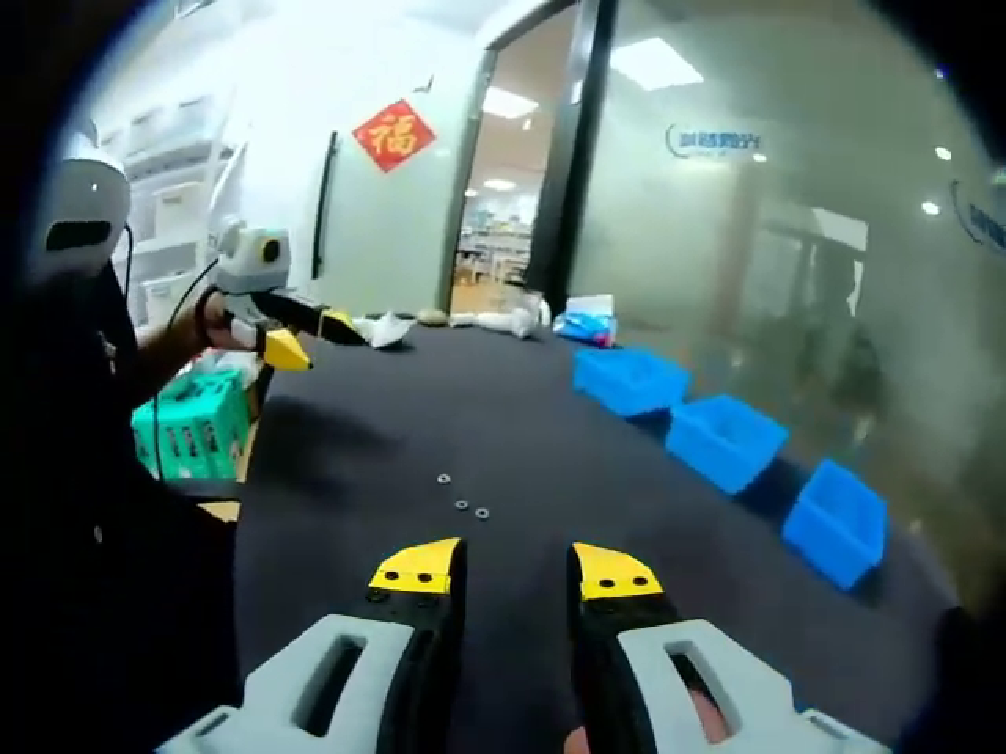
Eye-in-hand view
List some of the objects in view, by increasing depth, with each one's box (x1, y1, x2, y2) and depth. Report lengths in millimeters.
1. blue plastic bin: [665, 396, 789, 495]; 291 mm
2. blue plastic bin: [574, 349, 690, 416]; 403 mm
3. white crumpled tissue: [352, 313, 413, 349]; 496 mm
4. blue plastic package: [553, 311, 616, 347]; 701 mm

